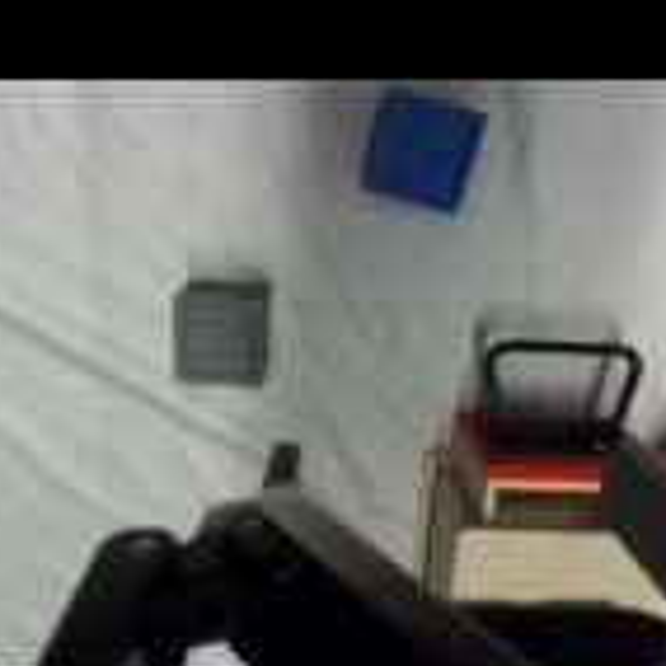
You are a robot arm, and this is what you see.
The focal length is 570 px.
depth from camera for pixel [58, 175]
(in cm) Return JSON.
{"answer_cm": 37.8}
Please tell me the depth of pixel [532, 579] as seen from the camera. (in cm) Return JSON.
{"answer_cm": 34.1}
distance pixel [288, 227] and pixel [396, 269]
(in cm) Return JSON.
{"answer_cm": 7.8}
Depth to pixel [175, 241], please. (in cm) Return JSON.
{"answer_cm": 38.8}
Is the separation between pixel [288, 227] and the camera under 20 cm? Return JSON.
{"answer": false}
